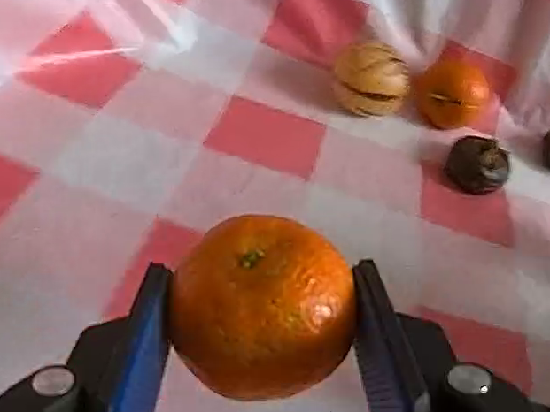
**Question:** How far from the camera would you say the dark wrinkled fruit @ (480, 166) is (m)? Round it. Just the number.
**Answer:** 0.28

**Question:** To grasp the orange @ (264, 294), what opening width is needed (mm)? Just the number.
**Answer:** 37

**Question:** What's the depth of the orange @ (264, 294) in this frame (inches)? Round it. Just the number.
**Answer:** 4

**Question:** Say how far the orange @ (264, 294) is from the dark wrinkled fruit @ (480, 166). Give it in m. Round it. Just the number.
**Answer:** 0.22

